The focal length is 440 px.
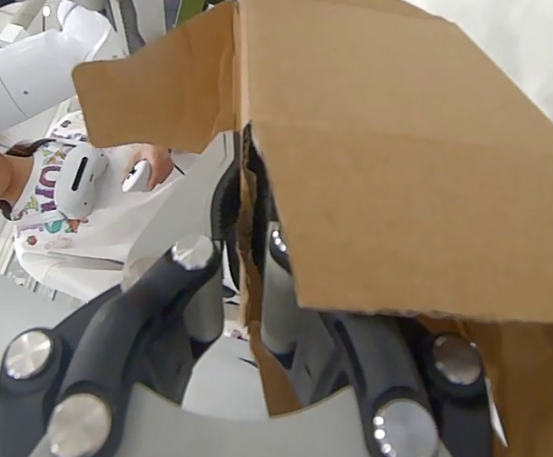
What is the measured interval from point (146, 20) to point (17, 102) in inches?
15.48

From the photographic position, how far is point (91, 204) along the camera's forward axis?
876mm

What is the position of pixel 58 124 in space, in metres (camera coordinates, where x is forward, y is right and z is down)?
(0.916, -0.489, -0.229)

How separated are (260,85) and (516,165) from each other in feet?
0.195

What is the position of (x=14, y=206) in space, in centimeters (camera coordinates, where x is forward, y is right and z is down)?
(87.4, -54.0, -4.3)

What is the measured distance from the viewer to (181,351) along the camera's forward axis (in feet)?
0.283

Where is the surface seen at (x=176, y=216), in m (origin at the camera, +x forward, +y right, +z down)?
(0.097, -0.022, -0.003)

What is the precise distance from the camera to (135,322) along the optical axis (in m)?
0.075

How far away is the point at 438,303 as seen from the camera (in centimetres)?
7.4

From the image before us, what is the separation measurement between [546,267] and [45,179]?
0.947 meters

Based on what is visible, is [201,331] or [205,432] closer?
[205,432]

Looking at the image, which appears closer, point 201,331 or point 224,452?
point 224,452

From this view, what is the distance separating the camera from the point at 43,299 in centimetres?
48.4

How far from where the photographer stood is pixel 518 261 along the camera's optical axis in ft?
0.264

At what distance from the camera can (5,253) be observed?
420.0 centimetres

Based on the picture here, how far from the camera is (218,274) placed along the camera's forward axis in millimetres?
86

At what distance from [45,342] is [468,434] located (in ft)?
0.223

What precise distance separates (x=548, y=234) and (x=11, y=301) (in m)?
0.479

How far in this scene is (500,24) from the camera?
24.6 centimetres
